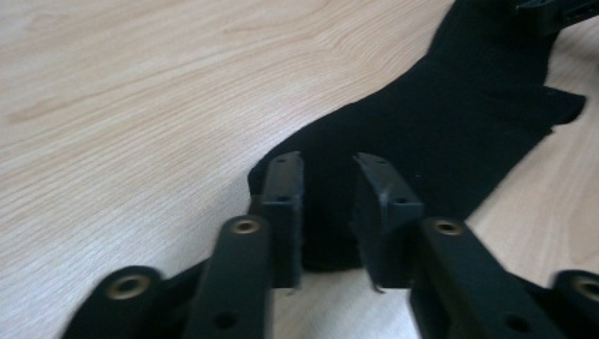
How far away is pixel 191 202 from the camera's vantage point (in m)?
0.13

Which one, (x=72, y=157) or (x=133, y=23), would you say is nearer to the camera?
(x=72, y=157)

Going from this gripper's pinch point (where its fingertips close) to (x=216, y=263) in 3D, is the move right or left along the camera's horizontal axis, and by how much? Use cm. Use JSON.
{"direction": "left", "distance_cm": 2.6}

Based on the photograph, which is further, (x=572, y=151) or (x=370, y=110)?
(x=572, y=151)

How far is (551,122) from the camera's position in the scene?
18.7cm

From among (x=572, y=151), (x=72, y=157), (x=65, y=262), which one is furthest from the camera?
(x=572, y=151)

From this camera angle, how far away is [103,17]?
0.18 meters

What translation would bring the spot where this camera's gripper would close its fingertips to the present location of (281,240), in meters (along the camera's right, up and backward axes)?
(-0.014, -0.011, 0.036)

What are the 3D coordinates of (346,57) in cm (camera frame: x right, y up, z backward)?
(3.1, 7.4, -20.0)

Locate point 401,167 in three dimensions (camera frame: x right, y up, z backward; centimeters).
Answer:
(5.2, 0.1, -15.5)

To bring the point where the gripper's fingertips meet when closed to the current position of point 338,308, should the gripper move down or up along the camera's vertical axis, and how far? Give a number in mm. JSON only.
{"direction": "down", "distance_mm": 48}

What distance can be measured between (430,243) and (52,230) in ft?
0.44

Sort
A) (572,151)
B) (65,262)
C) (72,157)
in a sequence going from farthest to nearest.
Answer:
(572,151)
(72,157)
(65,262)

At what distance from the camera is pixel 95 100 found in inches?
5.89

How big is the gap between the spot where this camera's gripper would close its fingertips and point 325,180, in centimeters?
2.3

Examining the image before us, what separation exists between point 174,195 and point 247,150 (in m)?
0.04

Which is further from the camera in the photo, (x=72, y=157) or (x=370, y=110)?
(x=370, y=110)

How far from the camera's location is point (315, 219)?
0.12 meters

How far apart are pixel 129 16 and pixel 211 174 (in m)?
0.12

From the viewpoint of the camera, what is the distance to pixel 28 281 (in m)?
0.11

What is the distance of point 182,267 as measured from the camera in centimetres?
11.9

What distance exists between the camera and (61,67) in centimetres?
15.6

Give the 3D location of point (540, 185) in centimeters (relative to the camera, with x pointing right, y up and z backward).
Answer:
(13.7, -0.9, -17.4)

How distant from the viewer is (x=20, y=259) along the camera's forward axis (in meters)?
0.11

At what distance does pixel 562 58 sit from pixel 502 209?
181 mm

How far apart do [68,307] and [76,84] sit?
0.11 metres

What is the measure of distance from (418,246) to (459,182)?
0.333 feet
